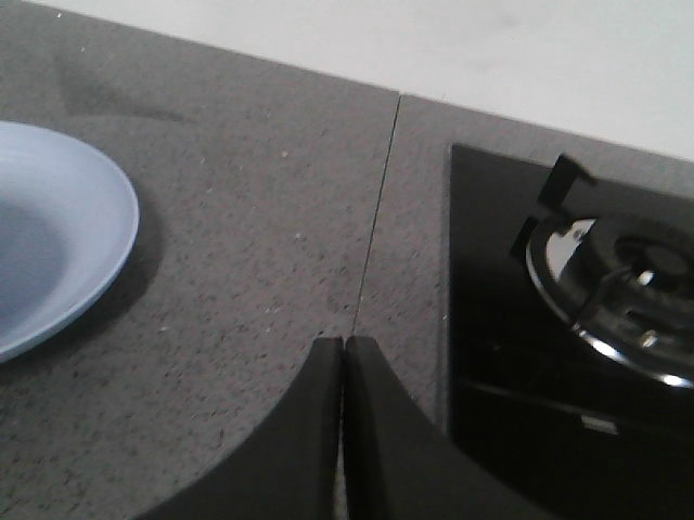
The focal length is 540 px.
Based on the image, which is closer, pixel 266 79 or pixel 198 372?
pixel 198 372

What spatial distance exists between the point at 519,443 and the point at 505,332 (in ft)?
0.26

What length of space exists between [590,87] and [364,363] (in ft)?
1.89

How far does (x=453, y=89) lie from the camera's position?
611 millimetres

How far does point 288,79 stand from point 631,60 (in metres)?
0.36

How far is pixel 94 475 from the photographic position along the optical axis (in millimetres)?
232

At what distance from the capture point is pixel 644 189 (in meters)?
0.53

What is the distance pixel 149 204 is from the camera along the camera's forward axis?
1.234 feet

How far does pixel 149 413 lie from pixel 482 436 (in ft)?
0.55

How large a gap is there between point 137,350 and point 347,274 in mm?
141

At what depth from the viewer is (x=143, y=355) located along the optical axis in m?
0.28

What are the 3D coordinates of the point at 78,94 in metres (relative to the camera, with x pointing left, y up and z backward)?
(0.238, 0.129, -0.475)

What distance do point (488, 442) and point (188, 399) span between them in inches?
6.06

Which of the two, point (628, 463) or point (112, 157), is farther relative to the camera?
point (112, 157)

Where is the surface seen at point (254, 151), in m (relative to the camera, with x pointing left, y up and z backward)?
(0.082, 0.078, -0.461)

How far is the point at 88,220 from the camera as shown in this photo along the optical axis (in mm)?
340

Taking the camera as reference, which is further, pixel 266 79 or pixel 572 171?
pixel 266 79

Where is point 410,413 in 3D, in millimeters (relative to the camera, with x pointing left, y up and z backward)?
(-9, -27, -85)

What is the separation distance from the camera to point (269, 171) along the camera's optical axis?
1.450 ft

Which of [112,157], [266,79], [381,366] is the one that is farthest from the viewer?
[266,79]

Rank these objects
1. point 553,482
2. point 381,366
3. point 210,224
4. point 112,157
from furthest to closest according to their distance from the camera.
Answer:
point 112,157, point 210,224, point 553,482, point 381,366

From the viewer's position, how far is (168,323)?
300 mm

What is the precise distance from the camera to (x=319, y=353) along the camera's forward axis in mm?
106
